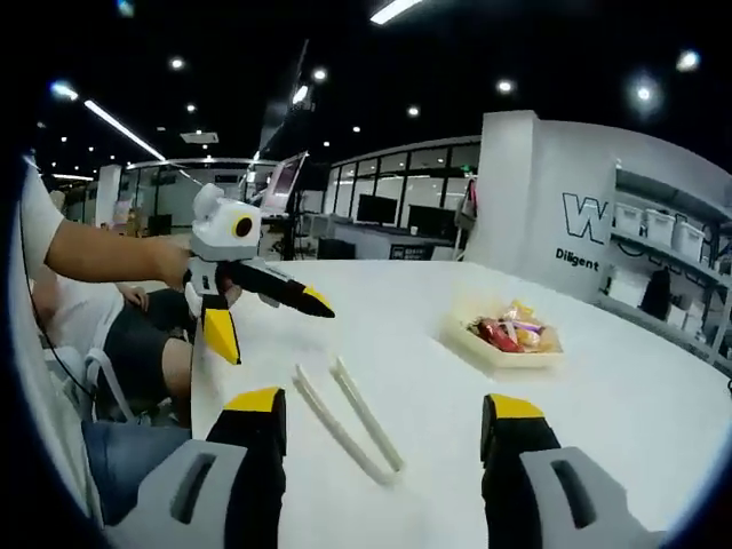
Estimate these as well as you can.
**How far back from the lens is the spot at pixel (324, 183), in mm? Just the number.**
2525

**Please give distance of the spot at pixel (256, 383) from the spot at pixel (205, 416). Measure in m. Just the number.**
0.067

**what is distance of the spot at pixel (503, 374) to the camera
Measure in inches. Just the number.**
10.7

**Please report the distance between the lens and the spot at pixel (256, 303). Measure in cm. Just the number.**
37.3

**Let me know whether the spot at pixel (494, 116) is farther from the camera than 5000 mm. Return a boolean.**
false

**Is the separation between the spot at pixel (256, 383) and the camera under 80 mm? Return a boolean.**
false

